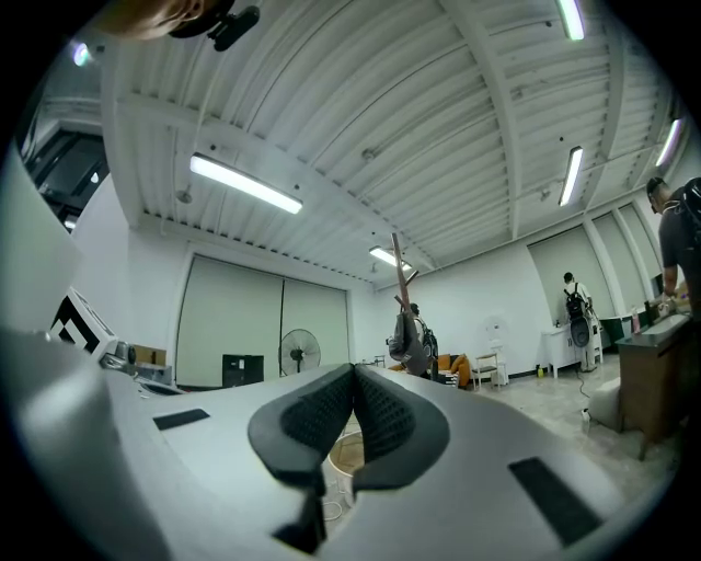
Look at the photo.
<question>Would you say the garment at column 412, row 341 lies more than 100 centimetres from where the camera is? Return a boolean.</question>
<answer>false</answer>
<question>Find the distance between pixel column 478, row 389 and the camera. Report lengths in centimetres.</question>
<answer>Its depth is about 278.2 centimetres.</answer>
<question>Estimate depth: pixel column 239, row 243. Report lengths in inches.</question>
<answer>That's 127.6 inches.</answer>
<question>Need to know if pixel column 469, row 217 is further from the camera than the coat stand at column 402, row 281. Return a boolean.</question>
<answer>true</answer>
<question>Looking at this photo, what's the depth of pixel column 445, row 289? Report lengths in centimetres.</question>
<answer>That's 437.0 centimetres.</answer>
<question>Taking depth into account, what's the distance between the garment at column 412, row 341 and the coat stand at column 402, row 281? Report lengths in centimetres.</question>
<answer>The distance is about 33.4 centimetres.</answer>
